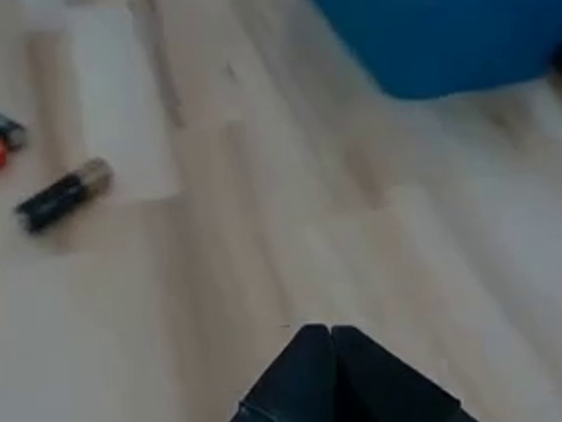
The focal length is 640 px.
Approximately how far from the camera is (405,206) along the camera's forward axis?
312 mm

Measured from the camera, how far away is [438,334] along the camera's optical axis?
25.9cm

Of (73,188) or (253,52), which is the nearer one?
(73,188)

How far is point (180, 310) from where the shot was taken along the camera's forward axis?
260mm

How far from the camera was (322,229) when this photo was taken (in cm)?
29.8

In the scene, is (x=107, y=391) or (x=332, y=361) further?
(x=107, y=391)

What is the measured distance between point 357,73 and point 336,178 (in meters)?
0.098

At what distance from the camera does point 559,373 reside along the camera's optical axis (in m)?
0.247

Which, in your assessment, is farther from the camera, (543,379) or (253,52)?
(253,52)

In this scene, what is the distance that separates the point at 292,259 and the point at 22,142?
15.9cm

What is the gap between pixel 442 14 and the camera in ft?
1.099

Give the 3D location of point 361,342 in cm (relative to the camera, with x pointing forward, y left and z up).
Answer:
(9.6, -1.2, -2.0)

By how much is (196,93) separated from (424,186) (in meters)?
0.141

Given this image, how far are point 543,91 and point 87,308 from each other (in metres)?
0.292

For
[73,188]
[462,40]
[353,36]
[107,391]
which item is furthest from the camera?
[353,36]

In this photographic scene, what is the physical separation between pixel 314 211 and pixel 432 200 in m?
0.060

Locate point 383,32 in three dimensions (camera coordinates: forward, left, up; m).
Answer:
(0.360, -0.056, 0.098)

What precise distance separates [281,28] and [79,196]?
0.199 m

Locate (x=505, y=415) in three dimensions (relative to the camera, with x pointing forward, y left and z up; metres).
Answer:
(0.233, -0.083, -0.075)

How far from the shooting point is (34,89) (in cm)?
36.8

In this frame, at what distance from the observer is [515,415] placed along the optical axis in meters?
0.234

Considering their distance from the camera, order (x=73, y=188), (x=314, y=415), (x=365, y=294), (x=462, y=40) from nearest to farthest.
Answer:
(x=314, y=415) → (x=365, y=294) → (x=73, y=188) → (x=462, y=40)

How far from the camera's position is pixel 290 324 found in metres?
0.258
